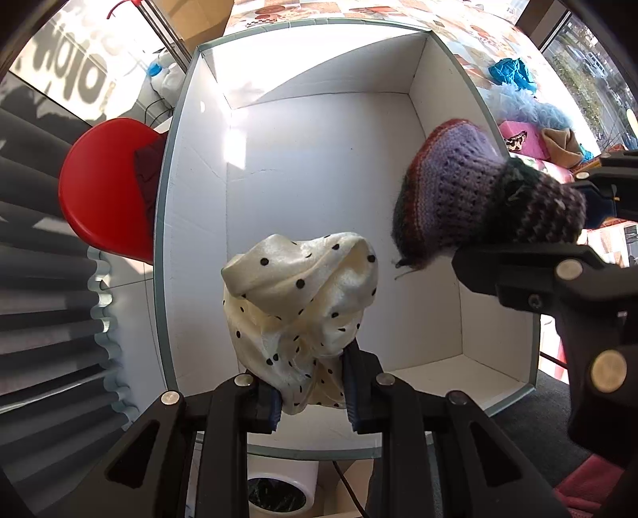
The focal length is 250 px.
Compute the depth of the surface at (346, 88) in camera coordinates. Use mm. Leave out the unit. 205
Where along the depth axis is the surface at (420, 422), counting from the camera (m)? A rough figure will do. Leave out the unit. 0.05
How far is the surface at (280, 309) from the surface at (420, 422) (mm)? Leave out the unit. 53
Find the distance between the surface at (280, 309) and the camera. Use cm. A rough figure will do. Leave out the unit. 7
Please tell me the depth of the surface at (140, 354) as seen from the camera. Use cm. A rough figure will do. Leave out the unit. 78
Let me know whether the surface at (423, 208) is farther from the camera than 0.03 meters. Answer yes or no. Yes.
